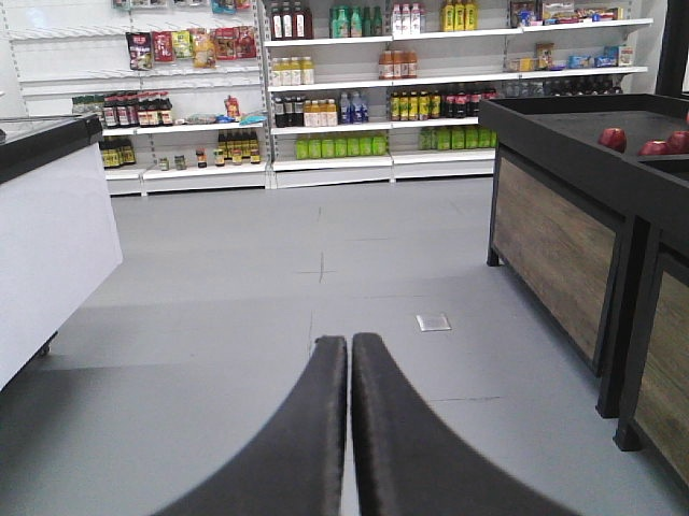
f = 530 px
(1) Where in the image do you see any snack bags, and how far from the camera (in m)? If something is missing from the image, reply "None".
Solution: (184, 45), 3.97 m
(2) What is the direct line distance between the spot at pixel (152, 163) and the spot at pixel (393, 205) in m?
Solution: 2.05
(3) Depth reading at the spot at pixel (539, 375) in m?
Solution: 1.70
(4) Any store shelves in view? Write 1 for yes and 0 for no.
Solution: 1
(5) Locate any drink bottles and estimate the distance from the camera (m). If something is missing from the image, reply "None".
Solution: (339, 145), 4.09 m
